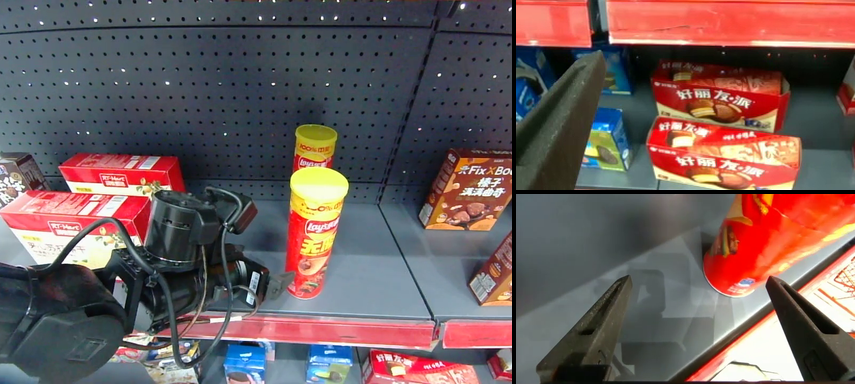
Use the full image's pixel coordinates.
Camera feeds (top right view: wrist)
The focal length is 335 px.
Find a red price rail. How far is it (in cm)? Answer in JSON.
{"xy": [819, 23], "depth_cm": 28.2}
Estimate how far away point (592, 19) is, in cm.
29.0
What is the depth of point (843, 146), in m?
0.600
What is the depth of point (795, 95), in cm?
67.3
